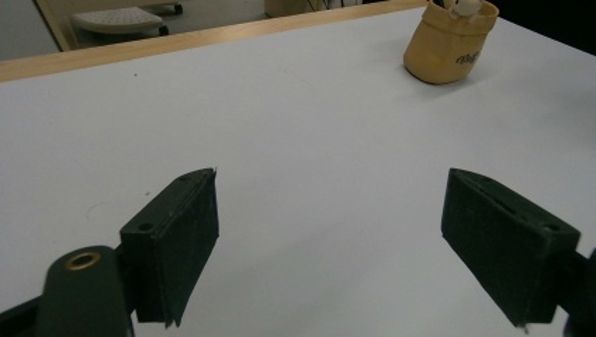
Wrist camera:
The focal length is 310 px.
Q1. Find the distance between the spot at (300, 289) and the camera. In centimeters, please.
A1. 18.2 cm

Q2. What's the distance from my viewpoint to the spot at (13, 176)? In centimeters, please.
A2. 22.5 cm

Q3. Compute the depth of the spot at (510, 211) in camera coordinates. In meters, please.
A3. 0.073 m

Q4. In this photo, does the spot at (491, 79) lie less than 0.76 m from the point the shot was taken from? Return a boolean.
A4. true

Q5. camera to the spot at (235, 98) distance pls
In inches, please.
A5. 12.3 in

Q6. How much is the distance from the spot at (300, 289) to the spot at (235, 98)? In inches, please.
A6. 8.1 in

